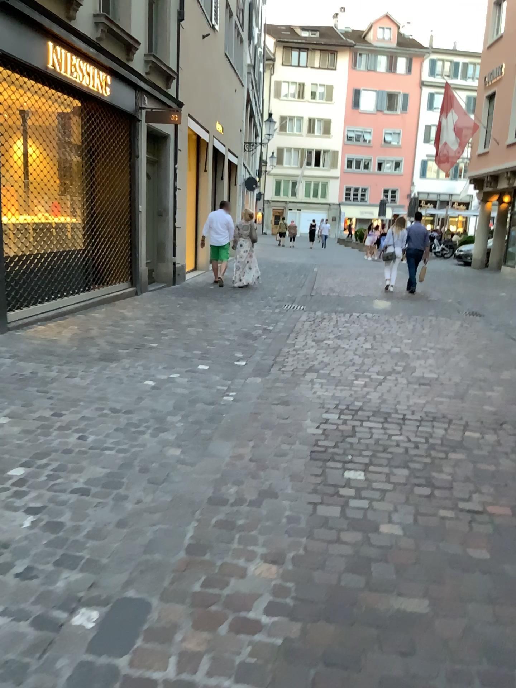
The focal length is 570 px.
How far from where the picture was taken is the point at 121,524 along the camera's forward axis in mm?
2432

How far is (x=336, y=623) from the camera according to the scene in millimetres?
1860

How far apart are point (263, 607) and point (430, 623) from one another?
55cm

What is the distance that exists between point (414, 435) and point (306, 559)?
1.59 meters

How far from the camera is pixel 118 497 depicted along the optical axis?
266 cm

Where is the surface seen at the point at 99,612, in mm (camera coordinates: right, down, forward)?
(-519, 911, 1883)

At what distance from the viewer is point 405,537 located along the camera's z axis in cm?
240

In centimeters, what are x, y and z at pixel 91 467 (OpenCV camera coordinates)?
(-85, 68, 294)

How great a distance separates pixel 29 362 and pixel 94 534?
102 inches

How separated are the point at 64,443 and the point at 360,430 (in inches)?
70.7

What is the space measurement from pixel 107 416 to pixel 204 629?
2.05 metres

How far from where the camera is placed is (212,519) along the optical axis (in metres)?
2.52

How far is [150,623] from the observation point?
72.3 inches

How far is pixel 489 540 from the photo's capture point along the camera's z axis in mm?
2400

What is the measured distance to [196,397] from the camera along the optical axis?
166 inches

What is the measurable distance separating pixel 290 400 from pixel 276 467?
1199 mm

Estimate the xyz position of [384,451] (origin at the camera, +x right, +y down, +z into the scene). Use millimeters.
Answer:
(737, 666, 3309)

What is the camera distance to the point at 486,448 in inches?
133
